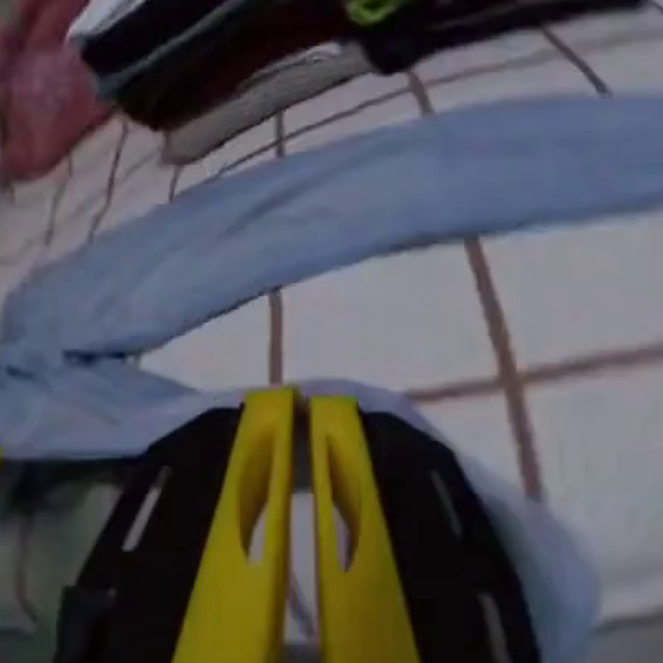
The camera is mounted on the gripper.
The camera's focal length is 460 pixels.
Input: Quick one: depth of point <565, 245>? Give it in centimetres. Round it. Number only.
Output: 42
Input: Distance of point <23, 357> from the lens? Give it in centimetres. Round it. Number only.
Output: 71
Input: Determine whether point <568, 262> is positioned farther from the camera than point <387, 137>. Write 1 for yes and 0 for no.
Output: 0
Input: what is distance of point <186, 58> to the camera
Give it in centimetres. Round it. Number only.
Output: 66
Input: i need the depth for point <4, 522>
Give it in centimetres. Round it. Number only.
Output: 58
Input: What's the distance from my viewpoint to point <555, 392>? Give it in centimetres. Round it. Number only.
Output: 35
